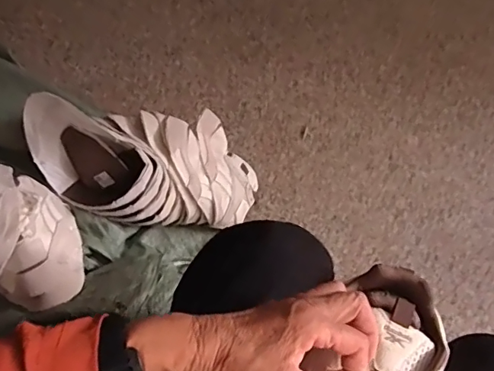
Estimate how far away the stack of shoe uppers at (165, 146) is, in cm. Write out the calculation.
Endpoints: (30, 152), (257, 177)
Real span ≈ 37.4 cm
Span in pixels = √((257 − 30)² + (177 − 152)²) = 228 px
Focal length ≈ 480 px
Distance from the camera = focal length × real span ÷ span in pixels = 480 × 37.4 ÷ 228 = 78.7 cm
